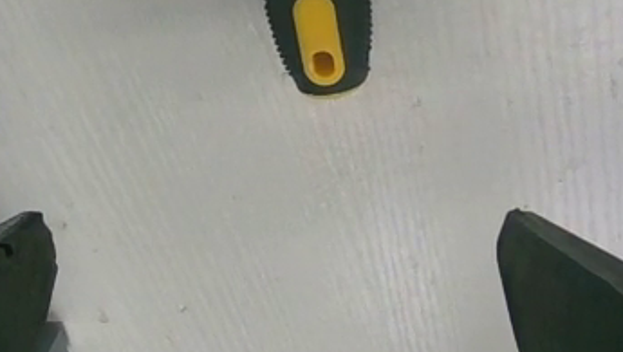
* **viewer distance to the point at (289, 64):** 22.7 cm
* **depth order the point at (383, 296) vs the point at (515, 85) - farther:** the point at (383, 296)
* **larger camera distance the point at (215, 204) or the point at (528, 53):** the point at (215, 204)
